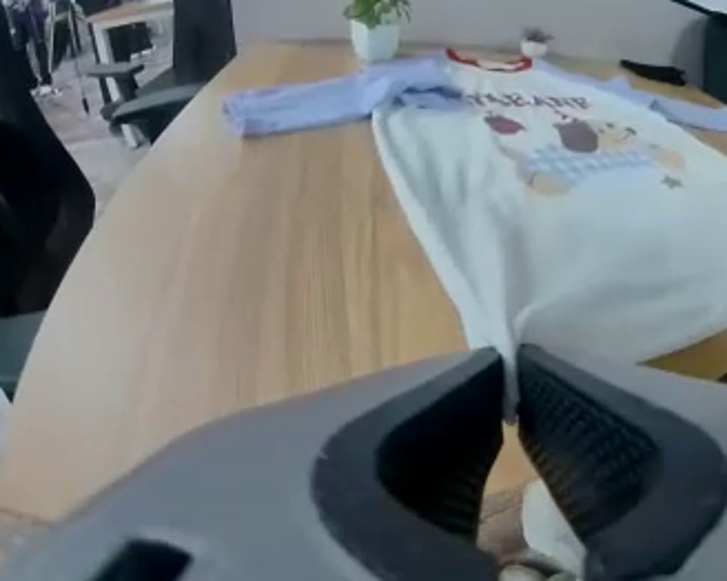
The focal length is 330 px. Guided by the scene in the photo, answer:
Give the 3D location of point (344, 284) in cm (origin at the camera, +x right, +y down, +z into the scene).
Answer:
(-1.2, -0.3, 22.1)

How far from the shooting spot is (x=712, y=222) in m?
0.20

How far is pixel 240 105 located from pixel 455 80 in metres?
0.32

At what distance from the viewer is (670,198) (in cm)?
23.2

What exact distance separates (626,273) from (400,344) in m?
0.16

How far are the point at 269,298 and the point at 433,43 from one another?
2.354 feet

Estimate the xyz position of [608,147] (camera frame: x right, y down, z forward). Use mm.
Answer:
(286, -162, 300)

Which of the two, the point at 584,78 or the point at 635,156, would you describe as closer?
the point at 635,156

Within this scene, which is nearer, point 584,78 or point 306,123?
point 306,123

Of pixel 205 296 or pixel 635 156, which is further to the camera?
pixel 635 156

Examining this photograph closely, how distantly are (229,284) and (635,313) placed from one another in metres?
0.26

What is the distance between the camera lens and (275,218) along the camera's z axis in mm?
265

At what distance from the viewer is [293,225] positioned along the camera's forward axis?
0.26 metres

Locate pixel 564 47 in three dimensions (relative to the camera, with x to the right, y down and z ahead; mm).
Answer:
(489, -631, 609)

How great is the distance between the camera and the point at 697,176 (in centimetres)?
24.7

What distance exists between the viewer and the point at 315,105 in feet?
1.27

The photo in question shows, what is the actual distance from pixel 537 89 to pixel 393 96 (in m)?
0.27

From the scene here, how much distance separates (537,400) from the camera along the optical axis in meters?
0.09

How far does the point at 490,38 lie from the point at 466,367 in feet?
2.76

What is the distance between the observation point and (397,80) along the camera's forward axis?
366 millimetres

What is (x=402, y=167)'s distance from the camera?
28.9 cm

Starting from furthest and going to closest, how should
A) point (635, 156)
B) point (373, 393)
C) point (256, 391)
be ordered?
point (635, 156), point (256, 391), point (373, 393)

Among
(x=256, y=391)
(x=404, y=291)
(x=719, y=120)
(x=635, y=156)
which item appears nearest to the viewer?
(x=256, y=391)
